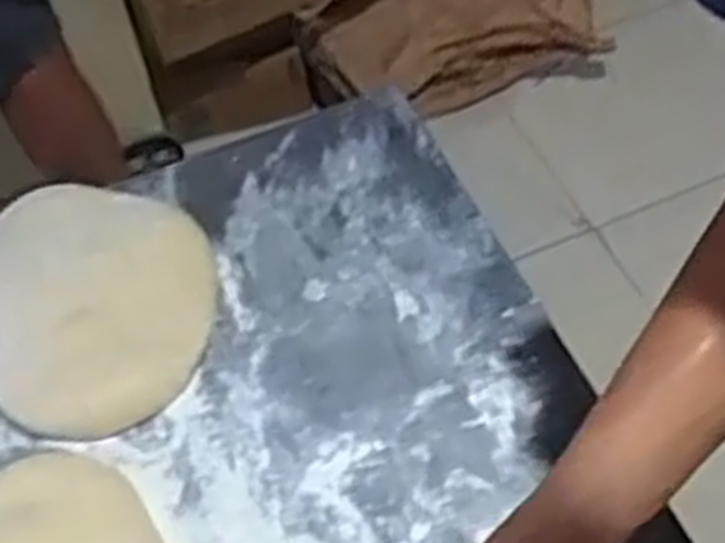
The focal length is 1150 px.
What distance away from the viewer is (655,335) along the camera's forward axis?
431 mm

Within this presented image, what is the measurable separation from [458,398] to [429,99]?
125.5 centimetres

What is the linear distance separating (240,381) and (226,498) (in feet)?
0.252

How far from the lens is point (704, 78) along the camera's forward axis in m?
1.972

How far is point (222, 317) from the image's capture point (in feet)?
2.413

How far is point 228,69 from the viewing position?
1866 mm

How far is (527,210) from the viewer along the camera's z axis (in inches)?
77.70

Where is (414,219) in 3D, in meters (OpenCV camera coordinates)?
(0.036, -0.035, 0.781)

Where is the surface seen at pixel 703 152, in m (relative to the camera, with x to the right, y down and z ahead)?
(0.586, -0.204, 1.982)

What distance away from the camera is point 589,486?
1.339 feet

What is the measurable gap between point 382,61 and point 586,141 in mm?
390

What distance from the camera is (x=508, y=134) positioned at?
195.3 cm

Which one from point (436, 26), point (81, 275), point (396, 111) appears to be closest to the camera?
point (81, 275)

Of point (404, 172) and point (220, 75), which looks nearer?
point (404, 172)

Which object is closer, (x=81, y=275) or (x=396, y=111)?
(x=81, y=275)

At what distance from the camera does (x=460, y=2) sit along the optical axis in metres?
1.828

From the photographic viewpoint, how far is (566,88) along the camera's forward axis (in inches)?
76.59

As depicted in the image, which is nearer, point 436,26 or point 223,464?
point 223,464

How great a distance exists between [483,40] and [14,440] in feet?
4.319

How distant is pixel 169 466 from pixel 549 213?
1392mm

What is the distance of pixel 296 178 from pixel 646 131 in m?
1.301

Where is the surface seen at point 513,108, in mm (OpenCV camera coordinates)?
(251, -268, 1937)

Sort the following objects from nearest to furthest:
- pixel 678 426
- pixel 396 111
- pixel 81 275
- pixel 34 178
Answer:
1. pixel 678 426
2. pixel 81 275
3. pixel 396 111
4. pixel 34 178
